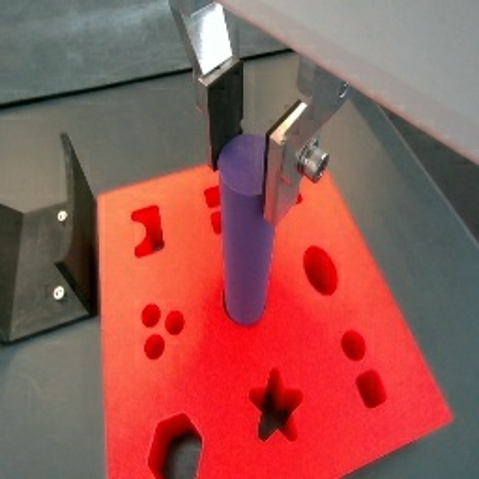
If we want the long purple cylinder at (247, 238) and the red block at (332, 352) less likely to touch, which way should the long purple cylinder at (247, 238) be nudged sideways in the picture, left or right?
left

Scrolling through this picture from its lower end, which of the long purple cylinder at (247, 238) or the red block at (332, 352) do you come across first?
the red block

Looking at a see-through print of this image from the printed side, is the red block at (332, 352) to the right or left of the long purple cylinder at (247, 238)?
right

